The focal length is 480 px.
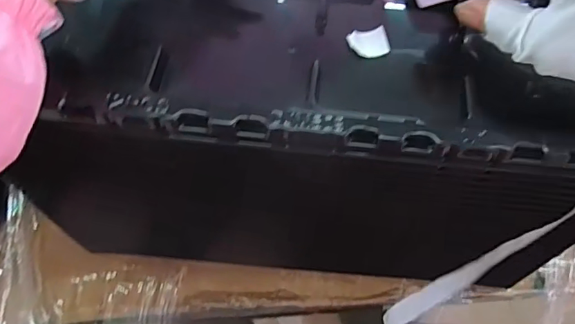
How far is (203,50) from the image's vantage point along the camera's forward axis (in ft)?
1.103

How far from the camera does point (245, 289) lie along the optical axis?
41.7 centimetres

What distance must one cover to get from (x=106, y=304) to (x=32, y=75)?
256mm

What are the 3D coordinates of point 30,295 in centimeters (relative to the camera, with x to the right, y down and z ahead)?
(-20.2, 10.5, 42.2)

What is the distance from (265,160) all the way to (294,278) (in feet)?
0.337

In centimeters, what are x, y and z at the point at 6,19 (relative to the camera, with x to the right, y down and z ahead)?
(-10.9, -5.7, 20.0)

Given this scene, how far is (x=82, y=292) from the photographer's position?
1.385 ft

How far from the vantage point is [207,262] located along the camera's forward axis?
1.411 feet

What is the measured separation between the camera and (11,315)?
420 mm

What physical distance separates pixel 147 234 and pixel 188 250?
37 millimetres

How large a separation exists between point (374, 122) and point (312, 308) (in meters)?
0.235

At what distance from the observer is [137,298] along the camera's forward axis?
41.7 cm

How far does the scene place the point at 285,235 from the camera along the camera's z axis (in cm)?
42.8

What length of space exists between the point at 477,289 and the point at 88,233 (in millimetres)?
332

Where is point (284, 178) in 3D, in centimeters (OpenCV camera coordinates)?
(-0.1, 1.4, 42.7)

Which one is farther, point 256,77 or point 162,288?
point 162,288

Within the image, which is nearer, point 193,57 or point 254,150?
point 193,57

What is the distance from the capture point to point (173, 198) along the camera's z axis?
426mm

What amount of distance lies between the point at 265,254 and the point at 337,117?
0.228 meters

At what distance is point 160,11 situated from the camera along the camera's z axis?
31.5 cm

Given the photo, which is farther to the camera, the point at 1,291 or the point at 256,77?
the point at 1,291
